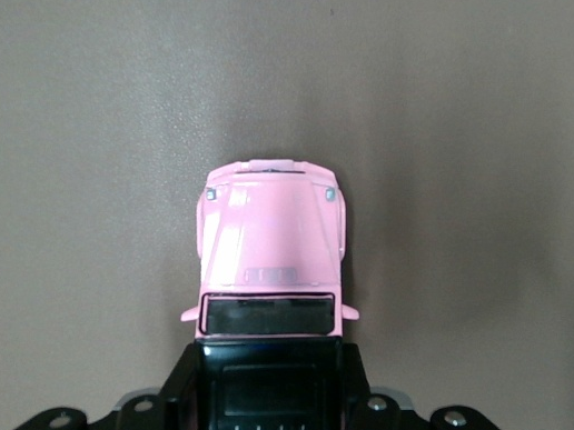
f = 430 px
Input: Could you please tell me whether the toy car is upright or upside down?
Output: The toy car is upright.
Input: What is the Euclidean distance between pixel <214, 427> and the jeep toy at <270, 237>?
Output: ~5.8 cm.
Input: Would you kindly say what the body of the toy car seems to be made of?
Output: It seems to be made of hard, glossy plastic or painted metal.
Input: Range to pixel <207, 199>?
Output: ~14.3 cm.
Input: From the camera's point of view, is pixel <512, 103> or the jeep toy at <270, 237> farther away?
Output: Pixel <512, 103>.
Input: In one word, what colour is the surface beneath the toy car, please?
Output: Grey
